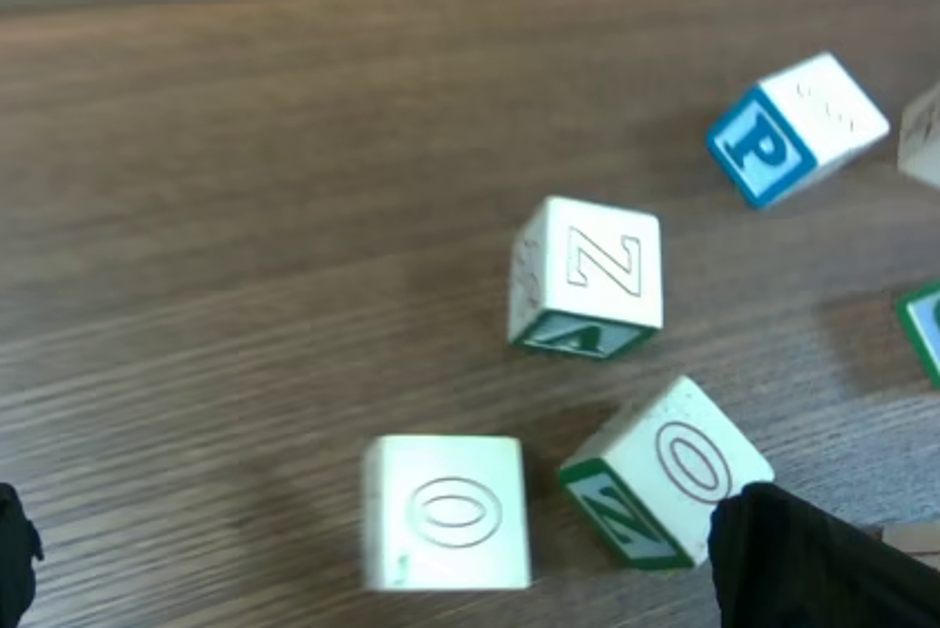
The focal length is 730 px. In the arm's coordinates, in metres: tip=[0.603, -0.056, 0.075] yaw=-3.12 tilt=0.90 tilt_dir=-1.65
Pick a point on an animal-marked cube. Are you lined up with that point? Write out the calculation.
Animal-marked cube: pixel (800, 126)
Spot straight below the gripper: (333, 558)
Gap right in the image ≈ 0.125 m
Gap up in the image ≈ 0.112 m
Image right, in the arm's axes = (cos(yaw), sin(yaw)) = (cos(-3.12), sin(-3.12)) = (-1.000, -0.022)
Image up, in the arm's axes = (-sin(yaw), cos(yaw)) = (0.022, -1.000)
Move = gap right · image right + gap up · image up = 0.125 · (-1.000, -0.022) + 0.112 · (0.022, -1.000) = (-0.123, -0.115) m
Target = tip + move = (0.603, -0.056) + (-0.123, -0.115) = (0.480, -0.171) m
Length of the move = √((-0.123)² + (-0.115)²) = 0.168 m
Lined up (within 0.02 m)? 0.168 ≥ 0.02, so no
